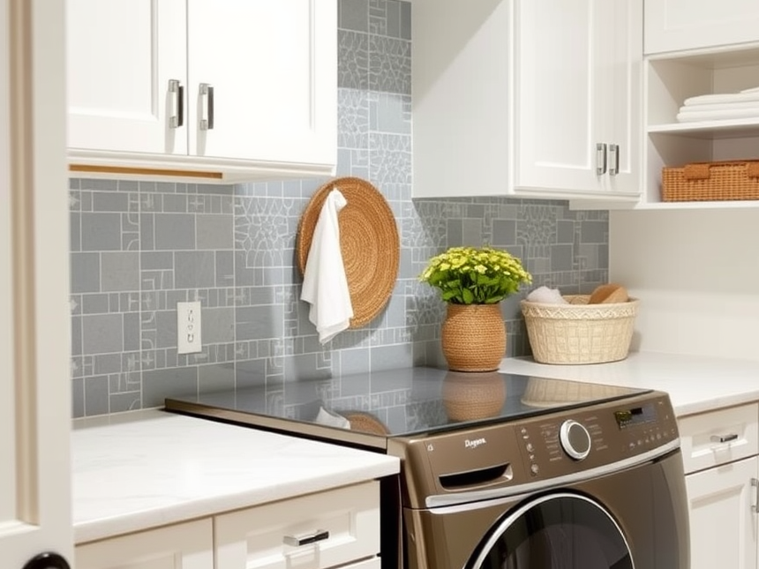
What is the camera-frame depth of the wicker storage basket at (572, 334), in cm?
341.0
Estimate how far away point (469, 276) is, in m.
3.08
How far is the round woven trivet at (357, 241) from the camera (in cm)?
312.7
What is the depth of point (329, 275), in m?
2.90
